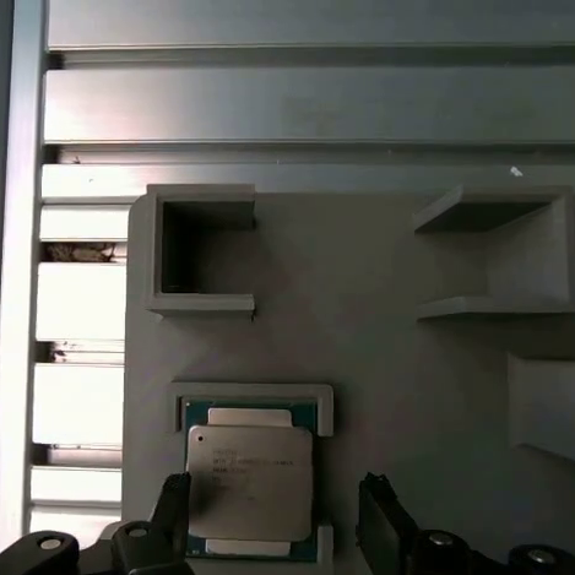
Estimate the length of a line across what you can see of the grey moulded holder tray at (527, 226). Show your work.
Physical size ≈ 3.8 cm
Opposite edges: (492, 190), (499, 316)
Size in the image = √((499 - 492)² + (316 - 190)²) = 126 px
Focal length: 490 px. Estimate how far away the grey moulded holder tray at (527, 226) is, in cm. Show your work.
Distance from the camera = focal length × physical size / size in the image = 490 × 3.8 / 126 = 14.8 cm
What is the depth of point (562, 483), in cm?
17.4
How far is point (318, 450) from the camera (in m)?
0.18
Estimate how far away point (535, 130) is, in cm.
18.6
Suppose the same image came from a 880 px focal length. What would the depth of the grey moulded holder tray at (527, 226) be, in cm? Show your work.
Distance from the camera = focal length × physical size / size in the image = 880 × 3.8 / 126 = 26.5 cm
